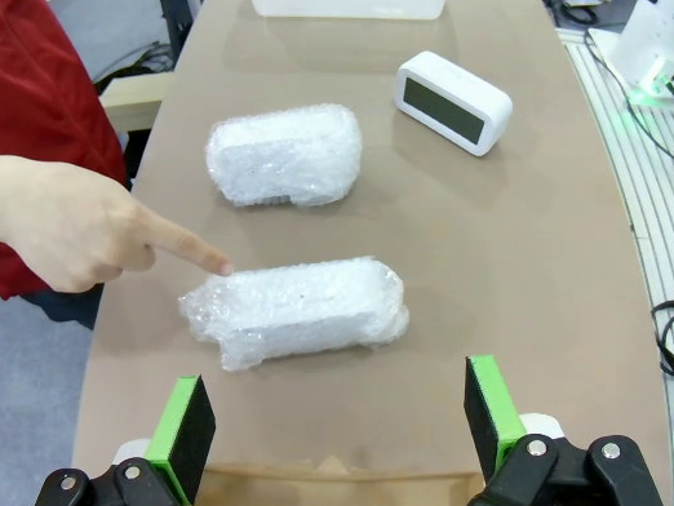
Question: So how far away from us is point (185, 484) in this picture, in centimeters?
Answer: About 11.0 centimeters.

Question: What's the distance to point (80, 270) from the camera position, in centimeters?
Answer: About 31.1 centimeters.

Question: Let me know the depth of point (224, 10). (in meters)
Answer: About 0.689 meters.

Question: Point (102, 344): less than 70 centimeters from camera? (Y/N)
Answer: Y.

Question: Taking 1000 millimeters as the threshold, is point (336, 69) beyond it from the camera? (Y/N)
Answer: N.

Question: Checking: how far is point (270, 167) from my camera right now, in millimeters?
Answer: About 451 millimeters.

